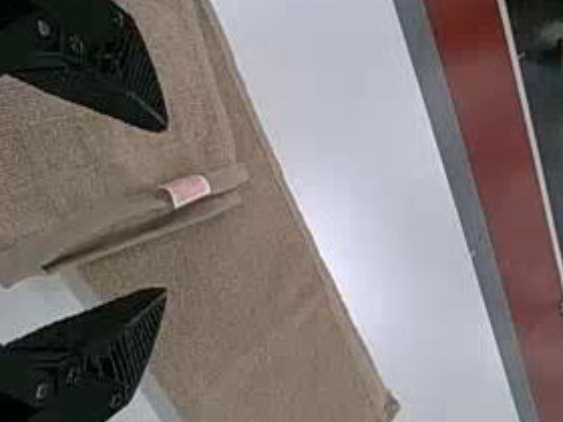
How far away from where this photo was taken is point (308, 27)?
391 millimetres

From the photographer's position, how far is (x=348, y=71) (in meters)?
0.422

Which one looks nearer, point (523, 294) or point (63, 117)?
point (63, 117)

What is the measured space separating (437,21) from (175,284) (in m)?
2.128

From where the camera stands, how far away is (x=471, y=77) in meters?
2.216

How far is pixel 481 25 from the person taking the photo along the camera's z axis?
90.80 inches

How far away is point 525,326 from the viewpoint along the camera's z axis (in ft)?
8.387

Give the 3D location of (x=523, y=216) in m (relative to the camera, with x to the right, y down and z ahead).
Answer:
(1.515, 0.032, 2.575)

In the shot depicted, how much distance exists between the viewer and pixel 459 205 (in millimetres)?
2097

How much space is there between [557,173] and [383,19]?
315.3 centimetres

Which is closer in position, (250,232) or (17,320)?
(17,320)

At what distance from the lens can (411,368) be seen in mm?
474

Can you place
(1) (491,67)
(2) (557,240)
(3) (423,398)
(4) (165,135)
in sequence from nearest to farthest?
(4) (165,135) → (3) (423,398) → (1) (491,67) → (2) (557,240)

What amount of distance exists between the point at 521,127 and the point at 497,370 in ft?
8.002

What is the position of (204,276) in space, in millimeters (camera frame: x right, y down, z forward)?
(-53, 46, 314)

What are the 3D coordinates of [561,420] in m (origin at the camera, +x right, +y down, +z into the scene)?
(1.965, 1.478, 2.847)

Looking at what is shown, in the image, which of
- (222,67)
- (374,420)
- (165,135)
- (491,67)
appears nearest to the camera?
(165,135)

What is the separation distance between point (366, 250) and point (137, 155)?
24.2 cm

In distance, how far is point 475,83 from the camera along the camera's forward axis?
2.234 meters

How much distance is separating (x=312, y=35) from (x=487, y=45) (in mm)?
2375

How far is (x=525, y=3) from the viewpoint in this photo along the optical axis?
8.902 ft

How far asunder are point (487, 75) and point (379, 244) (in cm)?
229.7
